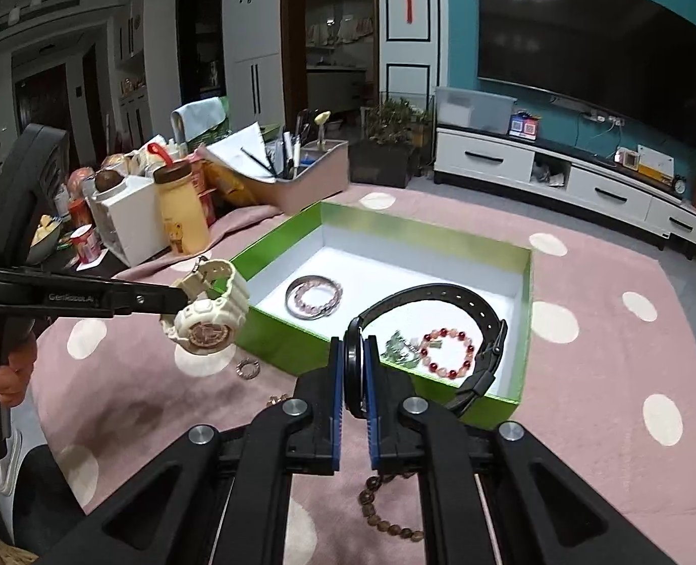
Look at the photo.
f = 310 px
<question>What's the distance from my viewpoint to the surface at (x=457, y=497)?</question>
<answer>1.7 in</answer>
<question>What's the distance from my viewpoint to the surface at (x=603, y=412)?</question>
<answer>8.0 in</answer>
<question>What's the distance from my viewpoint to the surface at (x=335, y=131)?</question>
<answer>130.4 in</answer>
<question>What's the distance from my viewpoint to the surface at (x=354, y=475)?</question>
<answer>7.8 in</answer>
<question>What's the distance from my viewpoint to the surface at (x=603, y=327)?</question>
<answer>11.3 in</answer>
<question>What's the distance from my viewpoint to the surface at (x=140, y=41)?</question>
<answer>85.2 in</answer>
